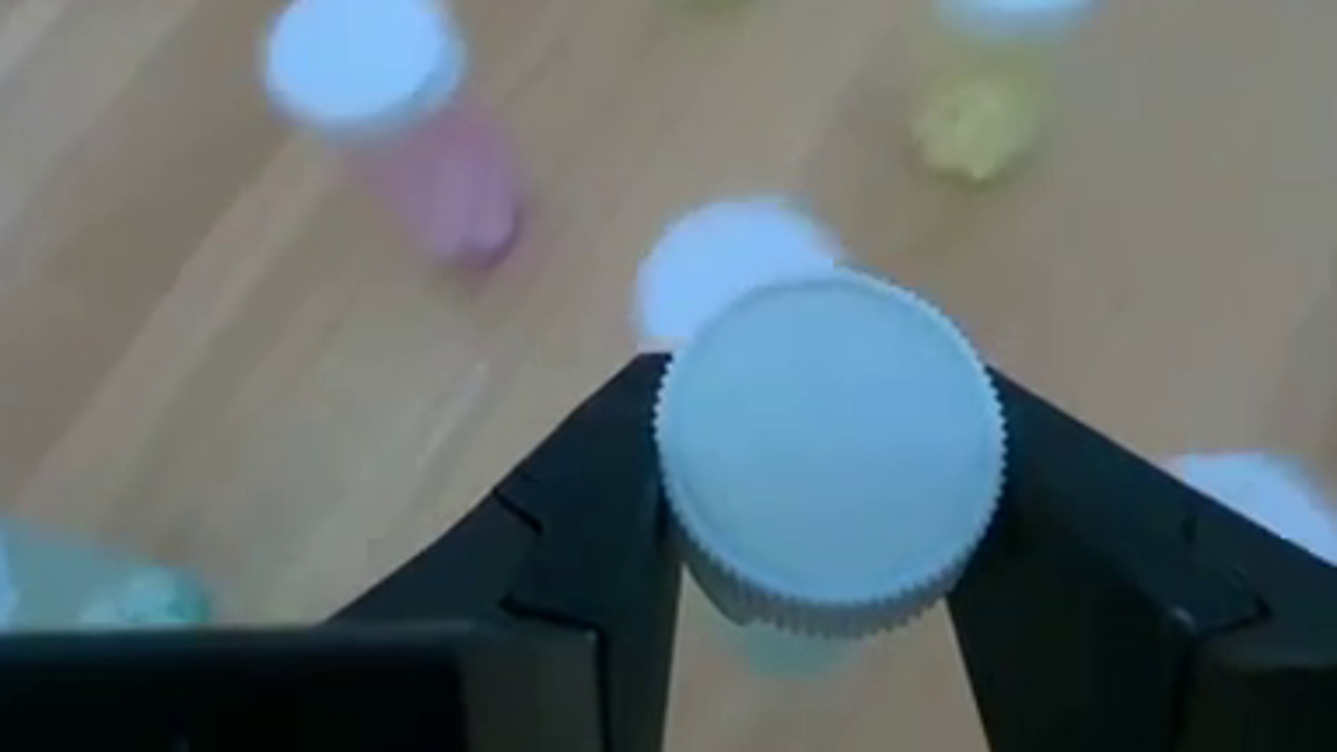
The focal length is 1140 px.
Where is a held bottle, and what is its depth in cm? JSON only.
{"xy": [827, 456], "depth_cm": 8.6}
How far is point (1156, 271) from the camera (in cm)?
20.6
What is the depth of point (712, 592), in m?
0.09
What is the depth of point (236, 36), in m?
0.30
